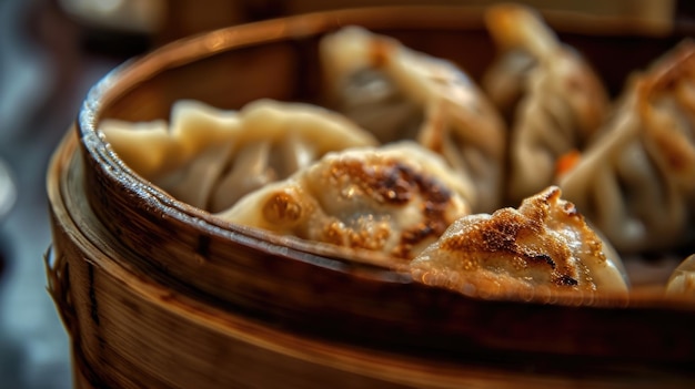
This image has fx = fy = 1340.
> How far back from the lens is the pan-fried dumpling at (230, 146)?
43.0 cm
